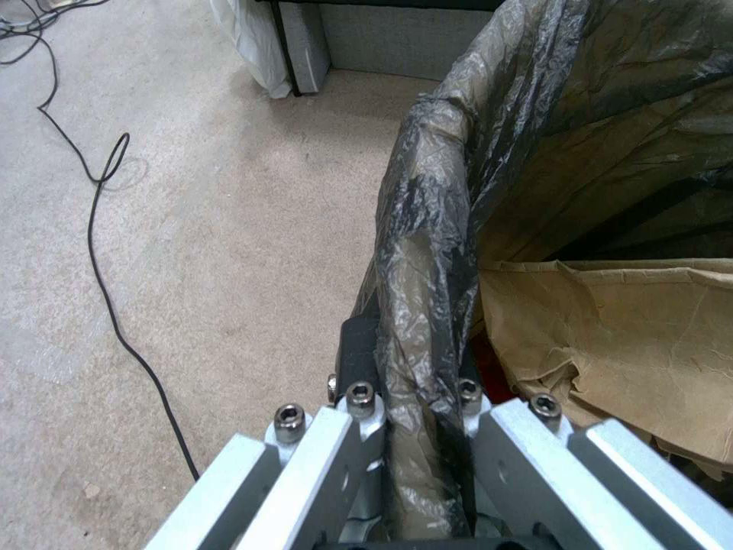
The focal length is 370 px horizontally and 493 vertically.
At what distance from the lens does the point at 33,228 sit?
29.04 inches

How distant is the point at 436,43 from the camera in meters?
0.74

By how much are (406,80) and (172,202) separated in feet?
1.70

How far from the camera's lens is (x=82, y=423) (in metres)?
0.53

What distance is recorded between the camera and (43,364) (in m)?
0.59

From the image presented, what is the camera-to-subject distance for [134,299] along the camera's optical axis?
2.037 ft

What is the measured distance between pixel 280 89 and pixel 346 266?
403 mm

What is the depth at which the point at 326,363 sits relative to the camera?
525mm

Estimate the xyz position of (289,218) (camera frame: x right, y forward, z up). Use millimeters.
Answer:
(-133, 663, 81)

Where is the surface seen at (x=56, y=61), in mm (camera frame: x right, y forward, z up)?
(-887, 1066, 471)

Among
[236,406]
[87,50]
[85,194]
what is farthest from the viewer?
[87,50]

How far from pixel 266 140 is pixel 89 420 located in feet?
1.58

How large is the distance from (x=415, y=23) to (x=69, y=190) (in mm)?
762

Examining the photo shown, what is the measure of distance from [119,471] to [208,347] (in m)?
0.16

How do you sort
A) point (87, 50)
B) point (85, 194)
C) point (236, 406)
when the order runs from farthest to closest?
1. point (87, 50)
2. point (85, 194)
3. point (236, 406)

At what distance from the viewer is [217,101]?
0.87 metres

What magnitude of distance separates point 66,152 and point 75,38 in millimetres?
472

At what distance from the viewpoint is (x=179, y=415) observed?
1.693 ft

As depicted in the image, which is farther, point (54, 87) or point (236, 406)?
point (54, 87)

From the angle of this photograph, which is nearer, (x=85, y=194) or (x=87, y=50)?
(x=85, y=194)

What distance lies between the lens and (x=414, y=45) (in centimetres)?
75.9

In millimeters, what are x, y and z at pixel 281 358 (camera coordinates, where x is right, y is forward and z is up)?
(-119, 535, -86)

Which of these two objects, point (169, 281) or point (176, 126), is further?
point (176, 126)
